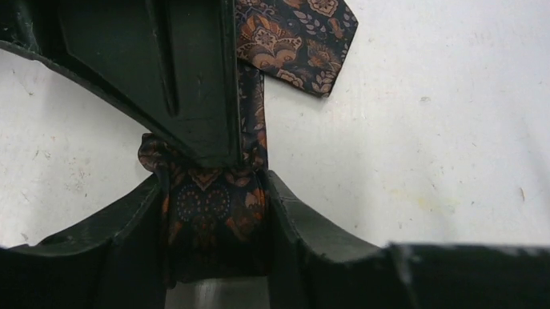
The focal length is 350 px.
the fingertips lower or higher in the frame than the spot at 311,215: Higher.
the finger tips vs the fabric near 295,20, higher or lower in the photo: Lower.
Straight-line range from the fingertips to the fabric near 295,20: 92 millimeters.
